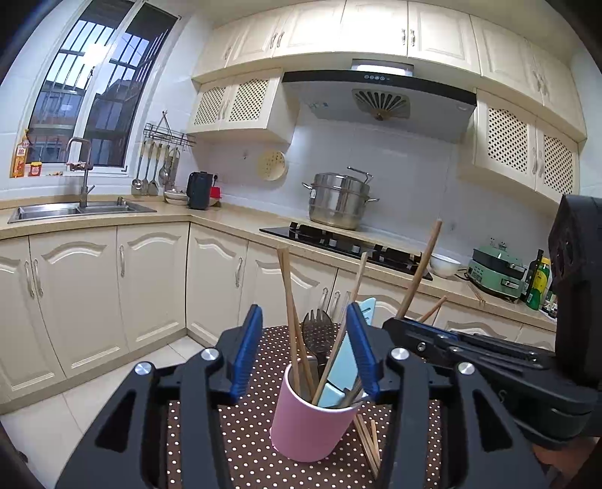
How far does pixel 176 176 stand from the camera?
147.8 cm

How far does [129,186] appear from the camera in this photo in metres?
1.153

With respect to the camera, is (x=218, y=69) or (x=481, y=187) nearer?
(x=481, y=187)

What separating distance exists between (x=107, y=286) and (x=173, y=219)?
0.463 m

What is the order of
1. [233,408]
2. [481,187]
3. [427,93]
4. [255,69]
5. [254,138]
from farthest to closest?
[254,138] → [255,69] → [481,187] → [427,93] → [233,408]

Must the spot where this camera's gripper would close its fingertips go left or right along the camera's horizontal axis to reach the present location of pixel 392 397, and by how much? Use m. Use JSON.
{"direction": "right", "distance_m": 0.030}

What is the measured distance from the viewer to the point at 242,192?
5.341 feet

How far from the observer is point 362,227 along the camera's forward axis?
131.8cm

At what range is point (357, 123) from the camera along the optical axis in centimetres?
124.1

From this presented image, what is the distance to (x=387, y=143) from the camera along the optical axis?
3.907ft

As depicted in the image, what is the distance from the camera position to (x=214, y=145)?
1.657 metres

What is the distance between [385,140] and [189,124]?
4.537ft

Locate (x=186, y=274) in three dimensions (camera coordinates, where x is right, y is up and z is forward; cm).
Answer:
(-64.2, -12.5, 116.5)

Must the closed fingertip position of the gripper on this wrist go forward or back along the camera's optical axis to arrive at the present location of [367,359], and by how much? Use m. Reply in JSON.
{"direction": "back", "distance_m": 0.050}

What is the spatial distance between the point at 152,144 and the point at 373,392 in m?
1.713

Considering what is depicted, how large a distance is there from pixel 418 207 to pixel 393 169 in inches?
10.02

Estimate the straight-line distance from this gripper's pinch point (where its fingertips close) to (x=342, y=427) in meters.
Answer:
0.138

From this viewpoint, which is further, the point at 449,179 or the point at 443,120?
the point at 449,179

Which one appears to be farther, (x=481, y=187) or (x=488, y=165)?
(x=481, y=187)

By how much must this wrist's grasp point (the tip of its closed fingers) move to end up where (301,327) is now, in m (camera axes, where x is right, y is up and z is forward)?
(-0.001, -0.042, 0.096)

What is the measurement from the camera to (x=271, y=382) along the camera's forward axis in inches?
11.71

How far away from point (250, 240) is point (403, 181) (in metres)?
0.896

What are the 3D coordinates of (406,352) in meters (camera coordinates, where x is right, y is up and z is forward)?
(0.039, -0.038, 0.075)

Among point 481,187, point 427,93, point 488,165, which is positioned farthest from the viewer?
point 481,187

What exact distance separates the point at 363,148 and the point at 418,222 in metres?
0.539

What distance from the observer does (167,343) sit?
111.7 centimetres

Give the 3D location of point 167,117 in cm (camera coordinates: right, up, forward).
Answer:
(-94.3, 93.9, 121.0)
